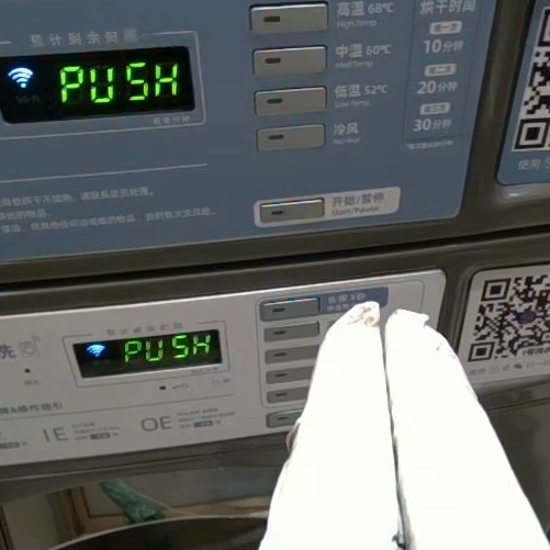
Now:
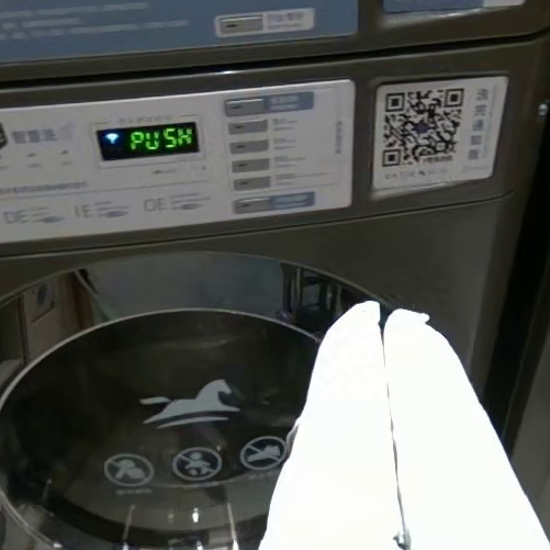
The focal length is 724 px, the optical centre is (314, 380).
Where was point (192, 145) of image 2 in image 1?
[212, 355]
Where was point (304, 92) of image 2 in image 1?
[375, 288]
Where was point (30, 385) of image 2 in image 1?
out of view
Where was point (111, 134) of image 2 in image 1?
[95, 346]
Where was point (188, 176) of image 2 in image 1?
[204, 390]
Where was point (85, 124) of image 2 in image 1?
[56, 337]
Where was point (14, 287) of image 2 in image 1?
out of view
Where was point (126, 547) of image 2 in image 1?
out of view
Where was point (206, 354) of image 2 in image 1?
out of view
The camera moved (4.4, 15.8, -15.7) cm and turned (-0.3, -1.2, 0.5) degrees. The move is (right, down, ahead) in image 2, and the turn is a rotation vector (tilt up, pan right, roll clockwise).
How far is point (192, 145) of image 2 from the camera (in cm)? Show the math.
Same point in image 1: (212, 355)
Lens distortion: small
Corrected for the turn = (212, 355) rotated by (0.3, 1.2, -0.5) degrees = (227, 352)
Shift in y = 352 - 145 = 207 px
Pixels from centre = 352 - 380 = -28 px
Depth = (focal length * move down - pixels from centre * move ahead) / shift = (724 * 15.8 - (-28) * (-15.7)) / 207 = (11439.2 - 439.6) / 207 = 10999.6 / 207 = 53.1 cm
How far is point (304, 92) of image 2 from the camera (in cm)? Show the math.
Same point in image 1: (375, 288)
Lens distortion: small
Corrected for the turn = (375, 288) rotated by (0.3, 1.2, -0.5) degrees = (390, 283)
Shift in y = 283 - 92 = 191 px
Pixels from centre = 283 - 380 = -97 px
Depth = (focal length * move down - pixels from centre * move ahead) / shift = (724 * 15.8 - (-97) * (-15.7)) / 191 = (11439.2 - 1522.9) / 191 = 9916.3 / 191 = 51.9 cm
